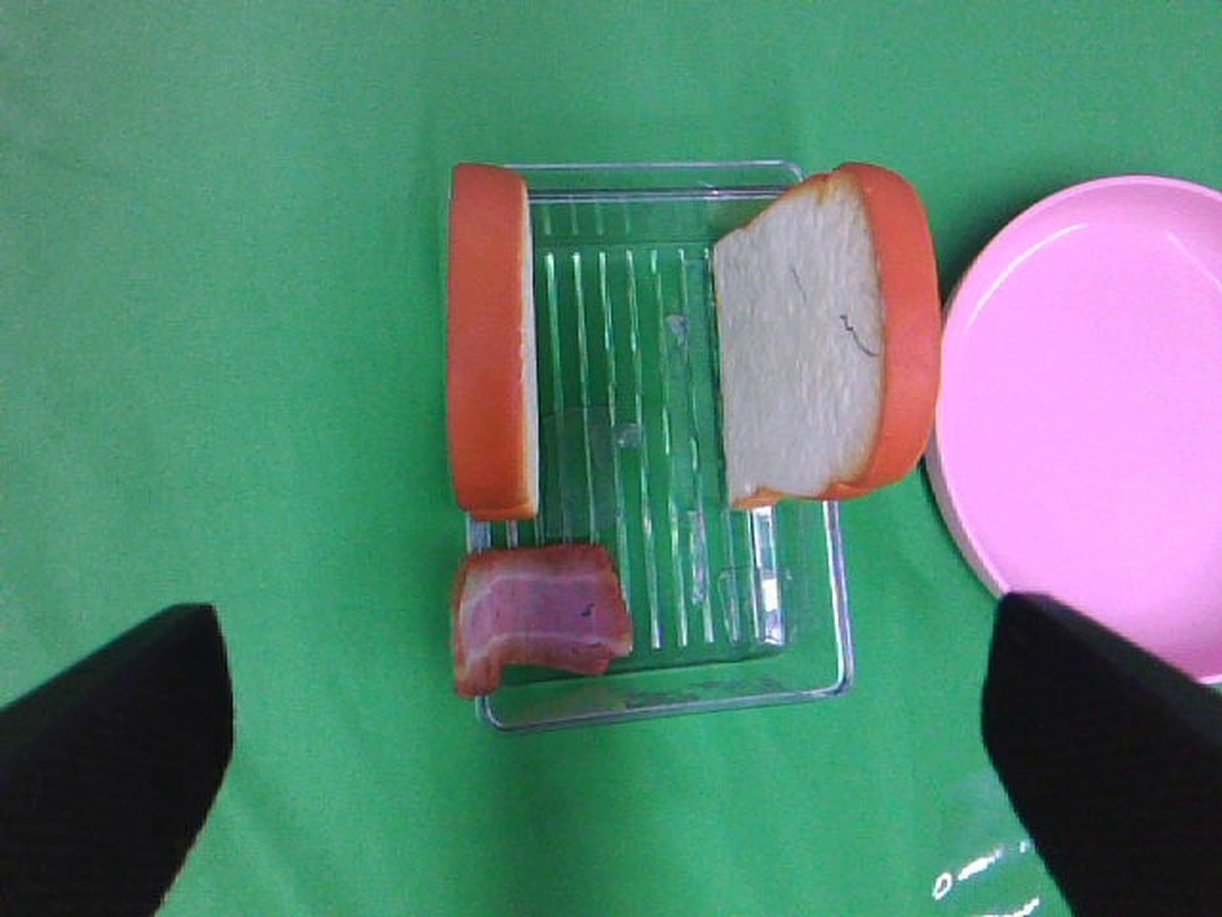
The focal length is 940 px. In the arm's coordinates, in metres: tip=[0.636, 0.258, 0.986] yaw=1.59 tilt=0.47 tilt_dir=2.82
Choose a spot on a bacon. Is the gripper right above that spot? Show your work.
Bacon: at (531, 606)
Spot straight below the gripper: (485, 545)
Gap right in the image: about 0.019 m
Gap up in the image: about -0.023 m
Image right, in the arm's axes = (cos(yaw), sin(yaw)) = (cos(1.59), sin(1.59)) = (-0.019, 1.000)
Image up, in the arm's axes = (-sin(yaw), cos(yaw)) = (-1.000, -0.019)
Move = gap right * image right + gap up * image up = 0.019 * (-0.019, 1.000) + (-0.023) * (-1.000, -0.019) = (0.023, 0.019) m
New position = tip + move = (0.636, 0.258) + (0.023, 0.019) = (0.659, 0.277) m
Distance to move = sqrt(0.023^2 + 0.019^2) = 0.030 m
Lined up (within 0.02 m)? 0.030 >= 0.02, so no
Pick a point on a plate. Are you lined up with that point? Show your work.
Plate: at (1075, 453)
Spot straight below the gripper: (485, 545)
Gap right in the image: about 0.252 m
Gap up in the image: about 0.040 m
Image right, in the arm's axes = (cos(yaw), sin(yaw)) = (cos(1.59), sin(1.59)) = (-0.019, 1.000)
Image up, in the arm's axes = (-sin(yaw), cos(yaw)) = (-1.000, -0.019)
Move = gap right * image right + gap up * image up = 0.252 * (-0.019, 1.000) + 0.040 * (-1.000, -0.019) = (-0.045, 0.251) m
New position = tip + move = (0.636, 0.258) + (-0.045, 0.251) = (0.591, 0.509) m
Distance to move = sqrt((-0.045)^2 + 0.251^2) = 0.255 m
Lined up (within 0.02 m)? 0.255 >= 0.02, so no
